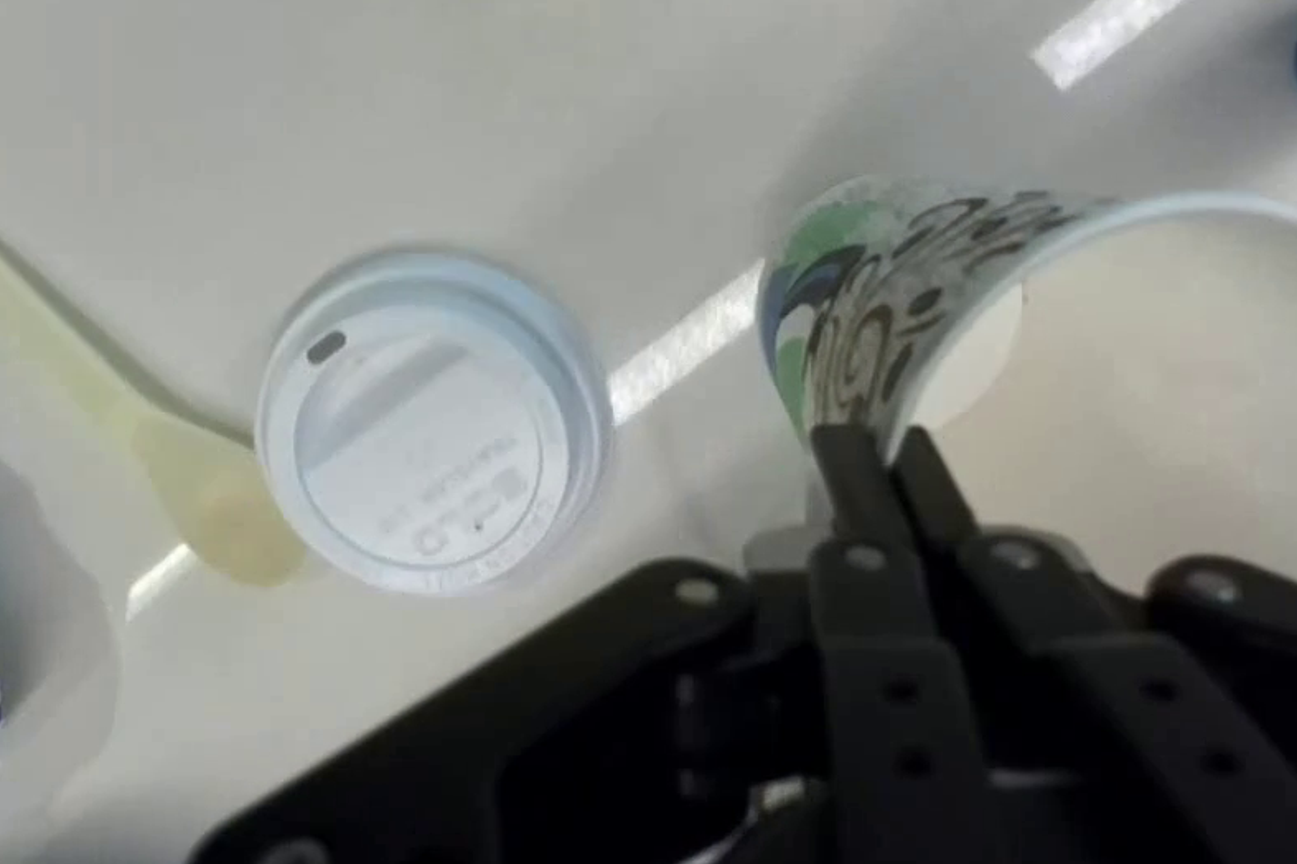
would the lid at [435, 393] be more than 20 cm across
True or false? False
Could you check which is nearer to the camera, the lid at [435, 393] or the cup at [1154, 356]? The cup is nearer the lens.
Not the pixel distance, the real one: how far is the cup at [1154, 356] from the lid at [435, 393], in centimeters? Estimated: 16.6 cm.
